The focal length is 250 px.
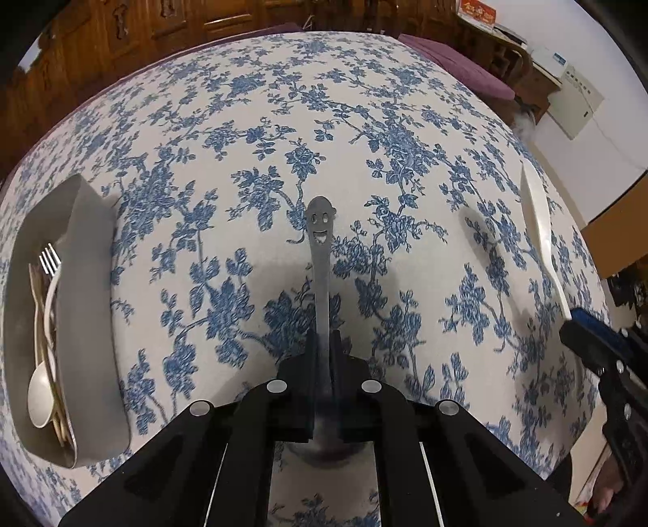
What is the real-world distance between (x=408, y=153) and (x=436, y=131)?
6.8cm

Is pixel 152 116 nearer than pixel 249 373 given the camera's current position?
No

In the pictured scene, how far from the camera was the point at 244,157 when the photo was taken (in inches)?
7.18

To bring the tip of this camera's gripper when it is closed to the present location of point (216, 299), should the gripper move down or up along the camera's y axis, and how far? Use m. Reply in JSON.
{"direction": "up", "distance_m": 0.020}

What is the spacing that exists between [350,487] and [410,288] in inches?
5.09

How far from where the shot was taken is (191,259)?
148 mm

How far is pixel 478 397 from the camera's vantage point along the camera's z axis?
0.127 m

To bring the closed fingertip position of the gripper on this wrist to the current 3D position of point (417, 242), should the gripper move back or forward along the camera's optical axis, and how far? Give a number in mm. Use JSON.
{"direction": "forward", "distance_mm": 33}

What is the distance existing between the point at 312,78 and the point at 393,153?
0.168 meters

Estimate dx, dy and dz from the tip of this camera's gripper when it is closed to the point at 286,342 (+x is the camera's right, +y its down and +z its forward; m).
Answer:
(-0.021, 0.002, 0.004)

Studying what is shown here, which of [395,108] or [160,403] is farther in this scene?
[395,108]

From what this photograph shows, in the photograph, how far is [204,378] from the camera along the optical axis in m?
0.124

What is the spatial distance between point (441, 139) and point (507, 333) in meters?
0.198

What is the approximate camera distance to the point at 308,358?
9.8 cm

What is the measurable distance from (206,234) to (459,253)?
7.10 inches

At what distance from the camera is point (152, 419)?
0.358 ft

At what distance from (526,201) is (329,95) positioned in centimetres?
23.2

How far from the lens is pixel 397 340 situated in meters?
0.139

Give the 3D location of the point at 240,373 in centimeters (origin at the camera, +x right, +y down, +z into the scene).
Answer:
(-4.6, 5.4, 12.7)

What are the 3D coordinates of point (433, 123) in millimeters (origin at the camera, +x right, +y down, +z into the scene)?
(124, -172, 223)

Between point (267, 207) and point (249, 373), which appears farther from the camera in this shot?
point (267, 207)

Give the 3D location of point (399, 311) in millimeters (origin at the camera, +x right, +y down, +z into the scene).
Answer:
(46, 21, 145)

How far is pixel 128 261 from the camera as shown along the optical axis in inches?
5.68

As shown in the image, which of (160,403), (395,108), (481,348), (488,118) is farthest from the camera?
(488,118)

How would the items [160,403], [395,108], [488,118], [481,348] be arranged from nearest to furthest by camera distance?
[160,403]
[481,348]
[395,108]
[488,118]

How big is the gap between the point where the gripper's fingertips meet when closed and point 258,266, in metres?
0.060

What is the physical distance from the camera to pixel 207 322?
0.135 meters
